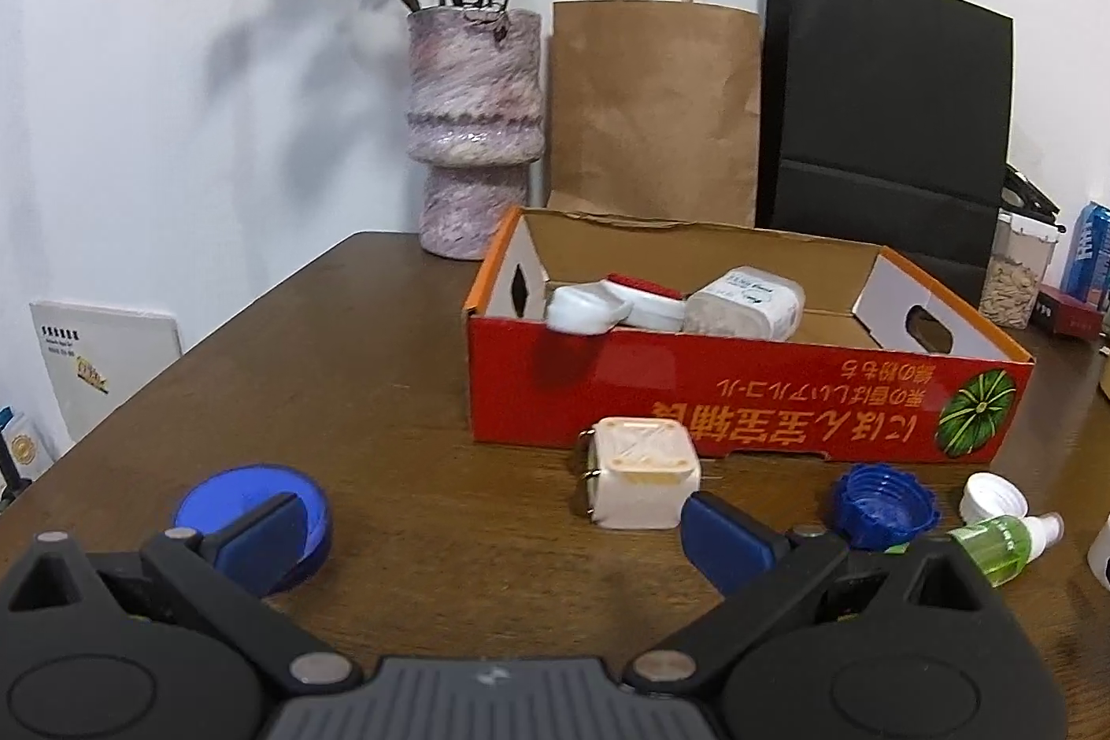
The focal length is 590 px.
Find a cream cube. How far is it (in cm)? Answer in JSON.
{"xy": [644, 473], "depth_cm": 22.5}
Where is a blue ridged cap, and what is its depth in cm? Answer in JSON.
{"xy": [886, 505], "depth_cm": 22.3}
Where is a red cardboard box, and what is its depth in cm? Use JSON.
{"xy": [734, 386], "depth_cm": 25.8}
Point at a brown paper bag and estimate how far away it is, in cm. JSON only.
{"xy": [651, 109], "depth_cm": 50.3}
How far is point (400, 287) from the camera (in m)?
0.490
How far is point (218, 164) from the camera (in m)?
0.690
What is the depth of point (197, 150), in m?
0.687
